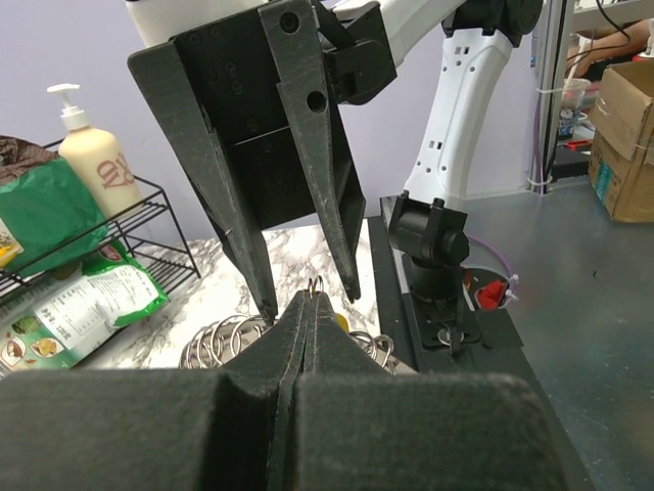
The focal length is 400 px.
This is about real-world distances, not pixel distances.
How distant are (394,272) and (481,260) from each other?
0.133m

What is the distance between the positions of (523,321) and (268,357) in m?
0.483

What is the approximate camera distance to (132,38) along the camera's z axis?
65.2 centimetres

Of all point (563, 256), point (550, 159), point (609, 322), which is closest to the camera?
point (609, 322)

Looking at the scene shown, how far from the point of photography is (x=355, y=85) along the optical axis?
0.276 meters

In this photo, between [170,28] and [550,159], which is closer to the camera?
[170,28]

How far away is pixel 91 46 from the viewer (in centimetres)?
66.0

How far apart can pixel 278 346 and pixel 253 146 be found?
0.416 feet

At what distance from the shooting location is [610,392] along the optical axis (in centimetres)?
39.7

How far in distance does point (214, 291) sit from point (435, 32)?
55.1 cm

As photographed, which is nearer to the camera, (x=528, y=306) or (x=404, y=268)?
(x=528, y=306)

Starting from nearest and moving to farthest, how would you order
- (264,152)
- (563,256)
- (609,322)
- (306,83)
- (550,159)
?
(306,83)
(264,152)
(609,322)
(563,256)
(550,159)

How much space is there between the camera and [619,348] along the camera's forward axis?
1.437 feet

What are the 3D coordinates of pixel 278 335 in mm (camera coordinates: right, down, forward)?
(-13, 21, 100)

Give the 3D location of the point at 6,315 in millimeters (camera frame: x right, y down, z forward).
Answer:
(-392, 79, 480)

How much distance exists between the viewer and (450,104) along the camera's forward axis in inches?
17.31

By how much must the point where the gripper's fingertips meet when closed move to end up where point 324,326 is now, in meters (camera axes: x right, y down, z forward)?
(0.005, 0.001, -0.044)

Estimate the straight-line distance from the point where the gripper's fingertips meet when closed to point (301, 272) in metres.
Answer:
0.510

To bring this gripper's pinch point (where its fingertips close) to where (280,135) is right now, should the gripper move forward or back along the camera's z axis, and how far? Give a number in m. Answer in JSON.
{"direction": "forward", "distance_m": 0.043}

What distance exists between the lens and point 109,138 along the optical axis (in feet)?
1.851

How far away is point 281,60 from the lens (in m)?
0.161

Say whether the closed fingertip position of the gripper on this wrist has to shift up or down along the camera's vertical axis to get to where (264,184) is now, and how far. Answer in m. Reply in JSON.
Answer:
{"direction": "up", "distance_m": 0.052}

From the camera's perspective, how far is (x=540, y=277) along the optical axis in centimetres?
55.4

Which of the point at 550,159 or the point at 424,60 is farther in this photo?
the point at 550,159

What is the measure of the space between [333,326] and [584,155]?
86.2 cm

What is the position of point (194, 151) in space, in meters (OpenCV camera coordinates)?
(-0.055, -0.040, 0.164)

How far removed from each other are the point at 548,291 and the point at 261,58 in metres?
0.500
